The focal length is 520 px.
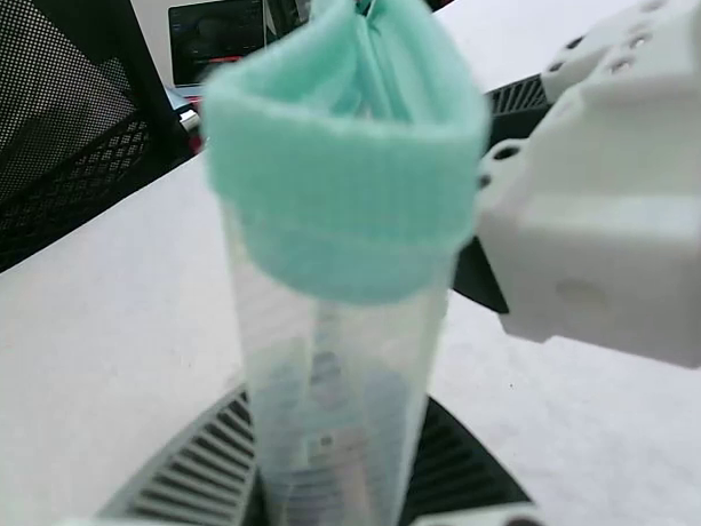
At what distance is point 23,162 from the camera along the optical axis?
645 millimetres

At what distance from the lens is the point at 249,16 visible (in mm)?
1180

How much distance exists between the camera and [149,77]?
2.119ft

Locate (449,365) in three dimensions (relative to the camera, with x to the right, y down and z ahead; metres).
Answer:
(0.050, 0.051, 0.258)

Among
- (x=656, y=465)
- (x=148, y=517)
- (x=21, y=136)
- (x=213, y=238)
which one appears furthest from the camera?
(x=21, y=136)

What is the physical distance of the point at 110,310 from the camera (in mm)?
309

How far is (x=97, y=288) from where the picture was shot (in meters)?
0.323

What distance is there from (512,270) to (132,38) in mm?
635

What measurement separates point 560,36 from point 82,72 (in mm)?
539

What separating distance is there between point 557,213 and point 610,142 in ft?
0.047

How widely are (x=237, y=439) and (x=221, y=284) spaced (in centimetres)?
22.3

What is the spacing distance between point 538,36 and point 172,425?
0.430 meters

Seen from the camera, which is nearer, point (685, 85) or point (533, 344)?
point (685, 85)

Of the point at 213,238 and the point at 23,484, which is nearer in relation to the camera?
the point at 23,484

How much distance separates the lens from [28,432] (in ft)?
0.853

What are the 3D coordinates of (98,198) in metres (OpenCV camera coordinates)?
(-0.351, -0.090, 0.719)

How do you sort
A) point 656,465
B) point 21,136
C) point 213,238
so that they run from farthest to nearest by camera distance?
point 21,136
point 213,238
point 656,465

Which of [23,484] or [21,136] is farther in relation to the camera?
[21,136]

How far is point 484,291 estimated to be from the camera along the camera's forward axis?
11.1cm

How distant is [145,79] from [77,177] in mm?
167

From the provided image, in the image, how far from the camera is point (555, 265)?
0.309 ft

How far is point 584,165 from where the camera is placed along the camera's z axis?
90 millimetres

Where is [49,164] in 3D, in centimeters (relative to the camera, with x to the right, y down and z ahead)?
(-38.8, -12.8, 66.6)
